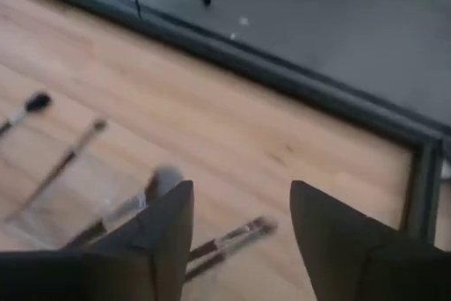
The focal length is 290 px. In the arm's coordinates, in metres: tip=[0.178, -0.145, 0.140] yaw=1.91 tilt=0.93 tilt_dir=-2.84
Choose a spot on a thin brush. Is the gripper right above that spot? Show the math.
Thin brush: pixel (37, 103)
Going straight down, the gripper lands at: (221, 267)
Gap right in the picture ≈ -0.208 m
Gap up in the picture ≈ 0.169 m
Picture right, in the arm's axes = (cos(yaw), sin(yaw)) = (cos(1.91), sin(1.91)) = (-0.333, 0.943)
Picture up, in the arm's axes = (-sin(yaw), cos(yaw)) = (-0.943, -0.333)
Move = gap right × picture right + gap up × picture up = -0.208 × (-0.333, 0.943) + 0.169 × (-0.943, -0.333) = (-0.090, -0.252) m
New position = tip + move = (0.178, -0.145) + (-0.090, -0.252) = (0.088, -0.397) m
Length of the move = √((-0.090)² + (-0.252)²) = 0.268 m
Lined up (within 0.02 m)? 0.268 ≥ 0.02, so no
